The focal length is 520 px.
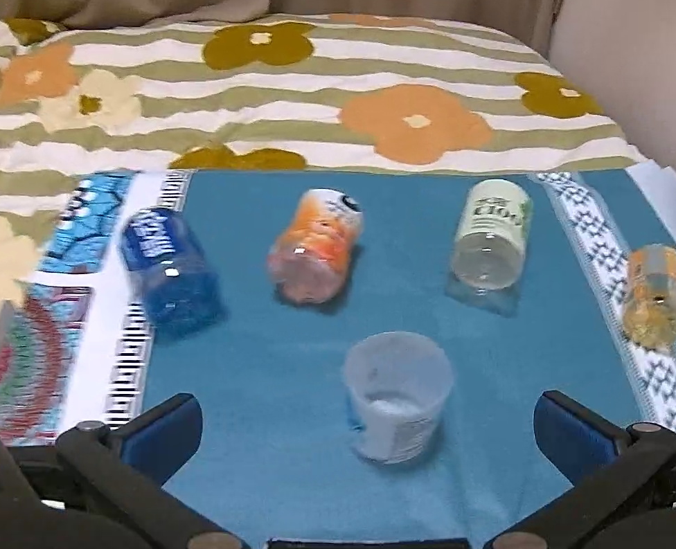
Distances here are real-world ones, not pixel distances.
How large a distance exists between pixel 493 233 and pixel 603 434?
1.053ft

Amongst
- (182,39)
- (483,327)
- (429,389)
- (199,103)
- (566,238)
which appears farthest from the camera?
(182,39)

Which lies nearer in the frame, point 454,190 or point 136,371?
point 136,371

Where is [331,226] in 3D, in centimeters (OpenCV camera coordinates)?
(-0.5, -3.8, 41.3)

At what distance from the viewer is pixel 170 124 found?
0.968 meters

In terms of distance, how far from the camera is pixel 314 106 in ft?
3.278

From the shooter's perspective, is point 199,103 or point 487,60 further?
point 487,60

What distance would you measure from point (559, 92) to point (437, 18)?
612 mm

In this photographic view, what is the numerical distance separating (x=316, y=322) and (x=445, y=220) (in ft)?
0.596

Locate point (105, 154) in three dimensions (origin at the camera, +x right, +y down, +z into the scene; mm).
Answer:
(-440, -225, 888)

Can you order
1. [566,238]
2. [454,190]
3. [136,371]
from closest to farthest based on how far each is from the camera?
[136,371] → [566,238] → [454,190]

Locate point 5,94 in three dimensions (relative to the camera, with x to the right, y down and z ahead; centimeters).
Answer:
(-85.3, -45.5, 105.8)

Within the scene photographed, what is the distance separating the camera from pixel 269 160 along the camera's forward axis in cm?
88.7

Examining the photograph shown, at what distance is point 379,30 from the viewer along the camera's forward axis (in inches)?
48.22

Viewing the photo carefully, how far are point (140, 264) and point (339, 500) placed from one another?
0.226 metres

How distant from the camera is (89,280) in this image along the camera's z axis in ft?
1.424

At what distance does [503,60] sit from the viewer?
1231 millimetres

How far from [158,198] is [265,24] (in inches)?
37.21

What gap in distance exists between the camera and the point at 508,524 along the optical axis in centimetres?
30.7

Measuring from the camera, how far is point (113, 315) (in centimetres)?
41.0

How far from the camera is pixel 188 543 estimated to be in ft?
0.201

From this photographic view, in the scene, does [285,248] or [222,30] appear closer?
[285,248]

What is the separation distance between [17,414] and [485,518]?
13.87 inches
